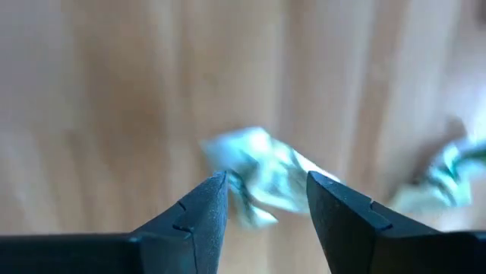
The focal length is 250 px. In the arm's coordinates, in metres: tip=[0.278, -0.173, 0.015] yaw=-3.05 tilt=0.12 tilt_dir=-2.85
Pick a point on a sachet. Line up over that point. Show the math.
Sachet: pixel (265, 179)
Where the gripper would land: (260, 157)
Gap right in the image ≈ 0.003 m
Gap up in the image ≈ -0.013 m
Image right, in the arm's axes = (cos(yaw), sin(yaw)) = (cos(-3.05), sin(-3.05)) = (-0.996, -0.091)
Image up, in the arm's axes = (-sin(yaw), cos(yaw)) = (0.091, -0.996)
Move = gap right × image right + gap up × image up = 0.003 × (-0.996, -0.091) + (-0.013) × (0.091, -0.996) = (-0.004, 0.013) m
New position = tip + move = (0.278, -0.173) + (-0.004, 0.013) = (0.274, -0.160) m
Distance to move = √((-0.004)² + 0.013²) = 0.014 m
Lined up already (within 0.02 m)? 0.014 < 0.02, so yes
